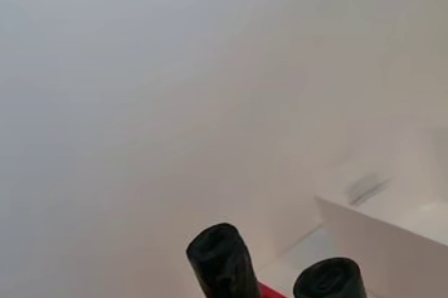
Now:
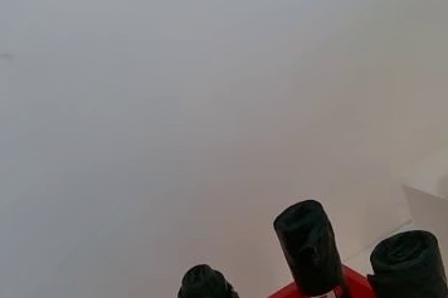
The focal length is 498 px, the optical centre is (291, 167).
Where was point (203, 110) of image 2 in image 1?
[101, 124]
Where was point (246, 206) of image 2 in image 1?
[152, 225]
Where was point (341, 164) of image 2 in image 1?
[251, 173]
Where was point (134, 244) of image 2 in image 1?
[26, 277]
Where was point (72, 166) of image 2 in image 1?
out of view
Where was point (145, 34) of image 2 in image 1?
[29, 42]
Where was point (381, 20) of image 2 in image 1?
[289, 26]
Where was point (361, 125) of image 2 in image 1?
[271, 133]
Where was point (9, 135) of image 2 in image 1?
out of view
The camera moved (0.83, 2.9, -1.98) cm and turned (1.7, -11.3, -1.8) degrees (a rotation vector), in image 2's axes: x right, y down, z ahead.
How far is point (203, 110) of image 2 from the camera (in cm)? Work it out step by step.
Match in image 1: (101, 124)
Lens distortion: small
With the camera's turn undone = (101, 124) rotated by (-1.7, 11.3, 1.8) degrees = (208, 137)
Shift in y = 137 - 110 = 27 px
Pixels from centre = 137 - 167 = -30 px
Depth = (focal length · move down - pixels from centre · move ahead) / shift = (498 · 2.9 - (-30) · (-1.98)) / 27 = (1444.2 - 59.4) / 27 = 1384.8 / 27 = 51.3 cm
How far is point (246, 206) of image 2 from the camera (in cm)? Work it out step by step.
Match in image 1: (152, 225)
Lens distortion: small
With the camera's turn undone = (152, 225) rotated by (-1.7, 11.3, 1.8) degrees = (251, 235)
Shift in y = 235 - 206 = 29 px
Pixels from centre = 235 - 167 = 68 px
Depth = (focal length · move down - pixels from centre · move ahead) / shift = (498 · 2.9 - 68 · (-1.98)) / 29 = (1444.2 - (-134.64)) / 29 = 1578.84 / 29 = 54.4 cm
